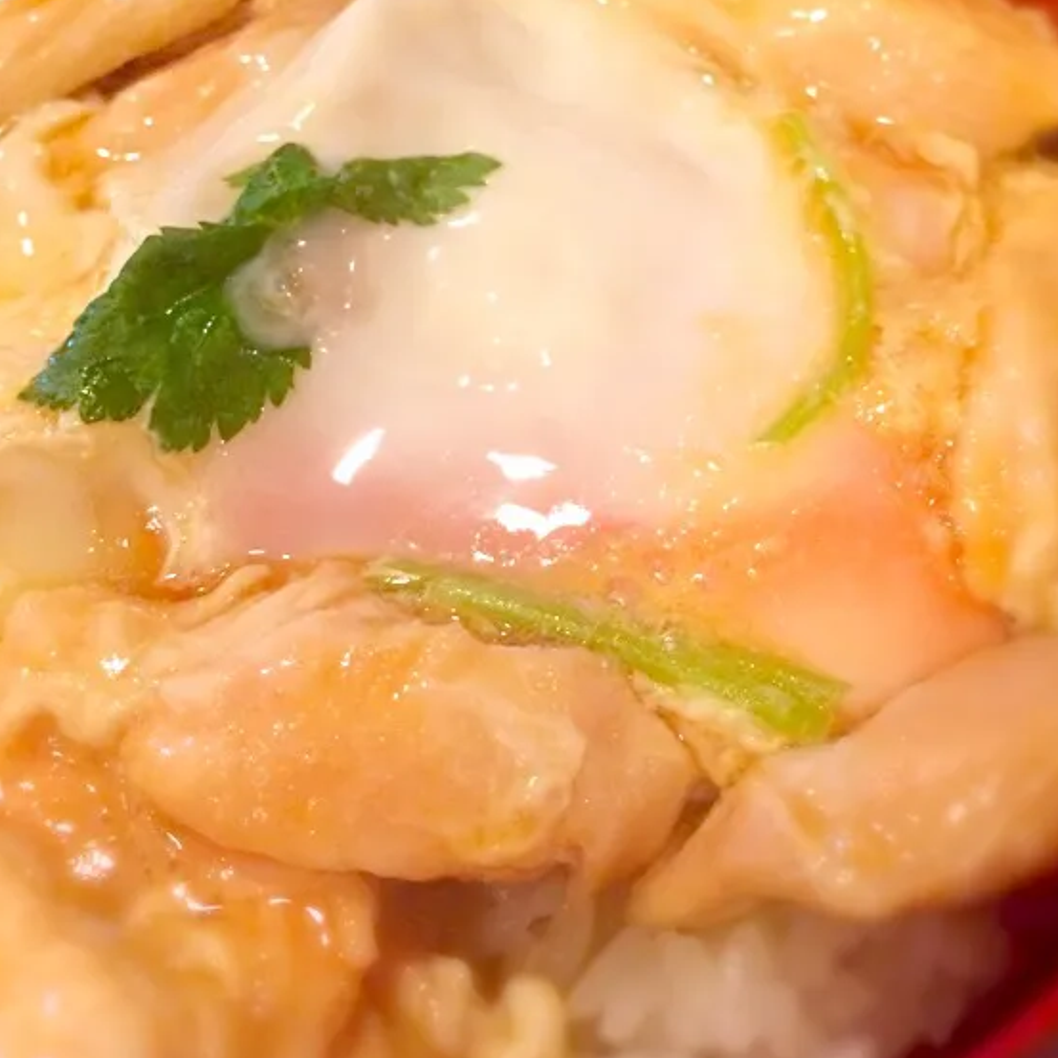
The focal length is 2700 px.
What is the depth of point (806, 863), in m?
0.198
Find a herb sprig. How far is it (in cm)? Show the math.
Position in the image: (194, 307)
Opposite edges: (60, 410), (481, 154)
Size in pixels = sqrt((481 - 60)^2 + (410 - 154)^2) = 493 px
Physical size ≈ 4.0 cm
Distance = focal length * physical size / size in pixels = 2700 * 4.0 / 493 = 21.9 cm
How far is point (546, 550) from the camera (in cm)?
21.9
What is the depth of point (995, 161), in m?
0.245
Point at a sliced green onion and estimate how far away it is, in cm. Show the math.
Position in the image: (622, 645)
Opposite edges: (370, 569), (833, 710)
Size in pixels = sqrt((833 - 370)^2 + (710 - 569)^2) = 484 px
Physical size ≈ 3.8 cm
Distance = focal length * physical size / size in pixels = 2700 * 3.8 / 484 = 21.2 cm
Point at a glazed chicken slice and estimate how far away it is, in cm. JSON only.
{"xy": [930, 794], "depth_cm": 19.8}
